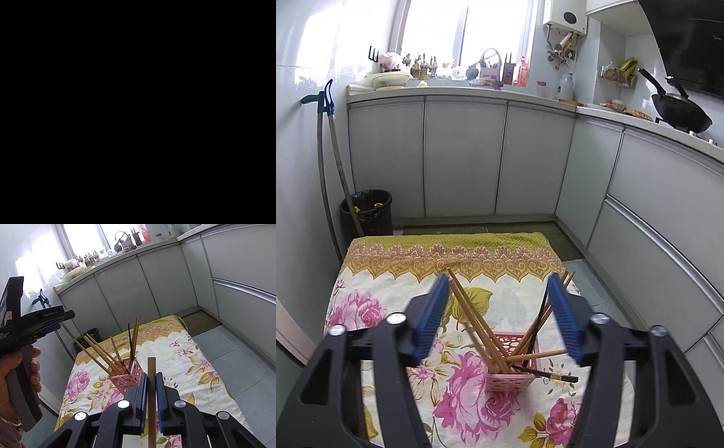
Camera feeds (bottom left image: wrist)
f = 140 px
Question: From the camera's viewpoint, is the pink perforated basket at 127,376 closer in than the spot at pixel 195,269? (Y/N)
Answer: Y.

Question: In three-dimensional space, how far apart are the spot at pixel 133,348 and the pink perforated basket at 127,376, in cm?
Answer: ~8.2 centimetres.

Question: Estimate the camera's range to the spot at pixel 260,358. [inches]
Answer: ~22.7 inches.

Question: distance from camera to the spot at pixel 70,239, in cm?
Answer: ~145.4 centimetres.

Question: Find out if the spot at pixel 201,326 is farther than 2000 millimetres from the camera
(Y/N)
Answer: N.

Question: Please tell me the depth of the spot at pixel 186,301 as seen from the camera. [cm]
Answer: ~127.6 centimetres.

